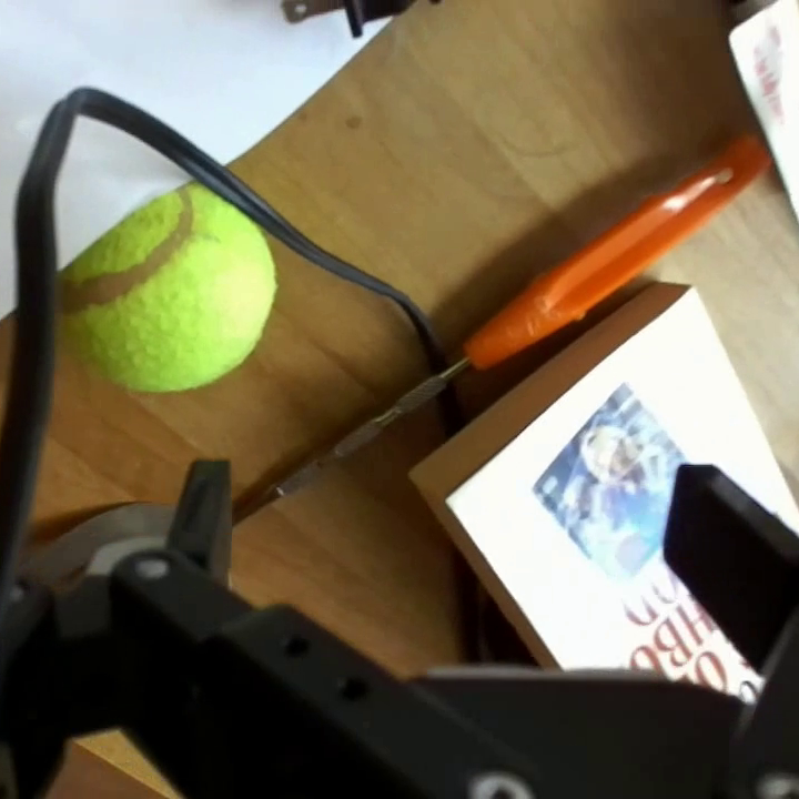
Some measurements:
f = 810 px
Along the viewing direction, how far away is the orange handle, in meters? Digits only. 0.250
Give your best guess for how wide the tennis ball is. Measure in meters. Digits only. 0.059
